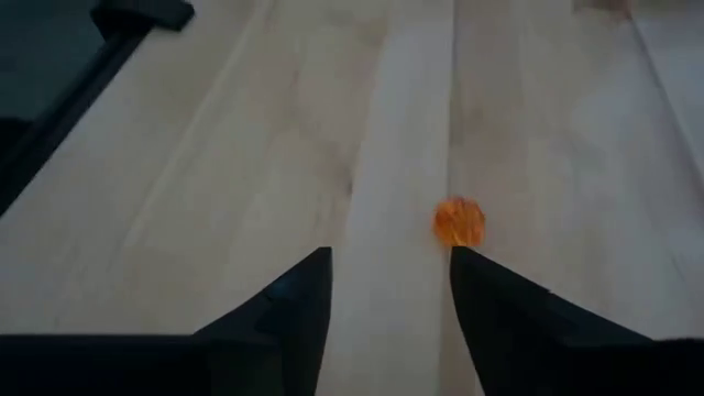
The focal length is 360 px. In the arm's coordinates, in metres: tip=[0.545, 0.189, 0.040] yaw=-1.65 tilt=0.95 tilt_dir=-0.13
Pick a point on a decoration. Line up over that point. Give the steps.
Decoration: pixel (459, 221)
Where the gripper would land: (371, 306)
Error right in the image ≈ 0.038 m
Error up in the image ≈ 0.035 m
Image right, in the arm's axes = (cos(yaw), sin(yaw)) = (cos(-1.65), sin(-1.65)) = (-0.079, -0.997)
Image up, in the arm's axes = (-sin(yaw), cos(yaw)) = (0.997, -0.079)
Move = error right * image right + error up * image up = 0.038 * (-0.079, -0.997) + 0.035 * (0.997, -0.079) = (0.032, -0.041) m
New position = tip + move = (0.545, 0.189) + (0.032, -0.041) = (0.577, 0.148) m
Length of the move = sqrt(0.032^2 + (-0.041)^2) = 0.052 m
Already lined up (within 0.02 m)? 0.052 >= 0.02, so no
